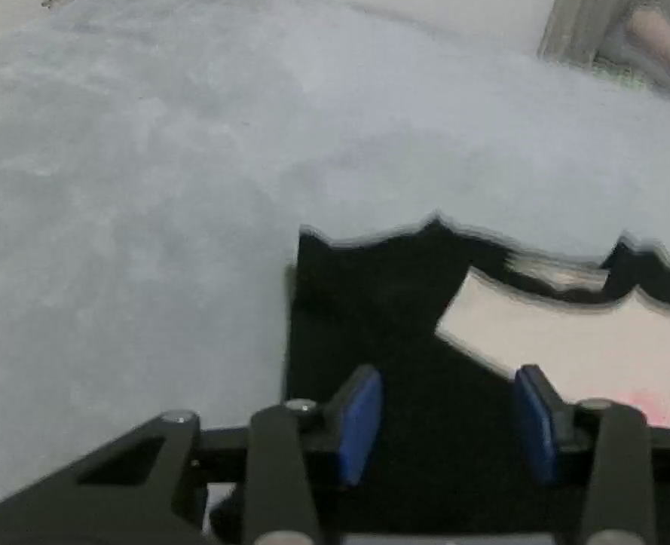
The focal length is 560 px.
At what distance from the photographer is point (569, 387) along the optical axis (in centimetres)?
23.0

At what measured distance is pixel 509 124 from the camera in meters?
0.601

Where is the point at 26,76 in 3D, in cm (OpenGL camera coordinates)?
(-26.9, 15.6, -40.2)

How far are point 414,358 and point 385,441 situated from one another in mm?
47

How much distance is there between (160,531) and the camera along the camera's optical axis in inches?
2.59

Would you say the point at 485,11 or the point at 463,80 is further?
the point at 485,11

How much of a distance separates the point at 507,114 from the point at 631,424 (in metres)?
0.621

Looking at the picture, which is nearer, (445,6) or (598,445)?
(598,445)

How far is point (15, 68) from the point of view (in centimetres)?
41.2

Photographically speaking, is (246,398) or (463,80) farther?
(463,80)

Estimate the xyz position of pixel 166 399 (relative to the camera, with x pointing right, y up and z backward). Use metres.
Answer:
(-0.061, -0.045, -0.190)

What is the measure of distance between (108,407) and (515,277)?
213mm

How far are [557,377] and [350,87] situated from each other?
16.90 inches

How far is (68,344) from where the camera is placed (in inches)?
7.78

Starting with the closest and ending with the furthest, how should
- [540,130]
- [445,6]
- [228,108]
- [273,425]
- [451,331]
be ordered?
[273,425]
[451,331]
[228,108]
[540,130]
[445,6]

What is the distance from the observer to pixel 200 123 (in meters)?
0.405

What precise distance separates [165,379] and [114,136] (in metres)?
0.217

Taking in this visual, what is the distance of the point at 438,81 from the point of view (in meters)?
0.696

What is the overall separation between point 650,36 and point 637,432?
2266mm

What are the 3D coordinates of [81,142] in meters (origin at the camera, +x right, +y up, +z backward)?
(-0.167, 0.079, -0.330)

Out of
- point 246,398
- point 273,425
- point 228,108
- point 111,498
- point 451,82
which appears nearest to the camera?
point 111,498

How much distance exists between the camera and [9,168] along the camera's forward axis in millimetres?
283

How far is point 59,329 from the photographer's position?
7.98 inches
